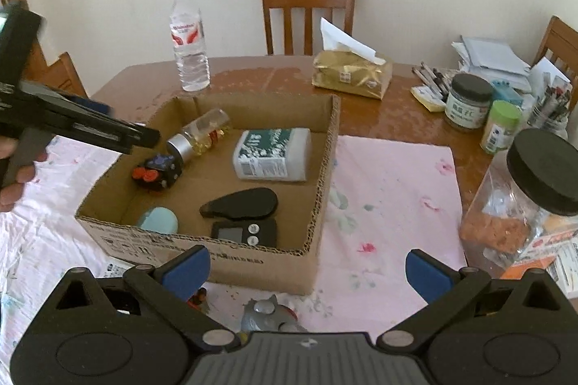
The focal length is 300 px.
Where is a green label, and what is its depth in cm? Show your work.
Location: (274, 153)
Endpoints: (239, 151), (286, 153)
Size in pixels = sqrt((286 - 239)^2 + (153 - 151)^2) = 47 px
Real size: about 5.4 cm
Distance from the camera = focal length * real size / size in pixels = 300 * 5.4 / 47 = 34.5 cm
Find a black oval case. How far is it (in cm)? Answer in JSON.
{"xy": [240, 204], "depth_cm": 31.6}
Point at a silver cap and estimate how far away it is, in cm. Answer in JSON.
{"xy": [180, 148], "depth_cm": 35.7}
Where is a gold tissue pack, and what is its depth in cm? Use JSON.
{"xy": [352, 73], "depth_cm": 50.0}
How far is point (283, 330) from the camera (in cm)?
21.9
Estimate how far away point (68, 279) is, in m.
0.067
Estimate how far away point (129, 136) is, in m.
0.184
